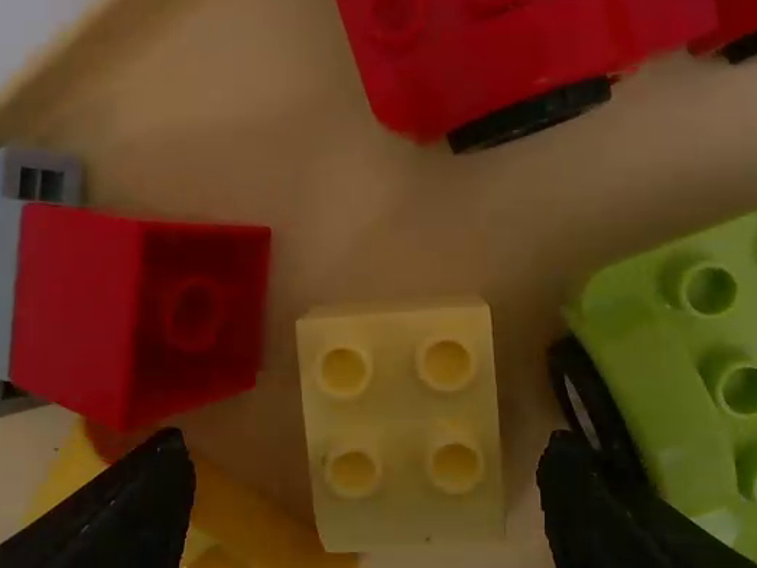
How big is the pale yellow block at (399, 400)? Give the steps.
Physical size: about 4.0 cm
Endpoints: (392, 305), (410, 545)
Size in the image = sqrt((410 - 392)^2 + (545 - 305)^2) = 241 px
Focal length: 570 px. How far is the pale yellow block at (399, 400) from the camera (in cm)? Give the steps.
Distance = focal length * physical size / size in the image = 570 * 4.0 / 241 = 9.5 cm
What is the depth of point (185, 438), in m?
0.120
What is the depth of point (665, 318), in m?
0.085
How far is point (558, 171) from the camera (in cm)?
11.0
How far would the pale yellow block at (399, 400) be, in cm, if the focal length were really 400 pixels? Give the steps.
Distance = focal length * physical size / size in the image = 400 * 4.0 / 241 = 6.6 cm
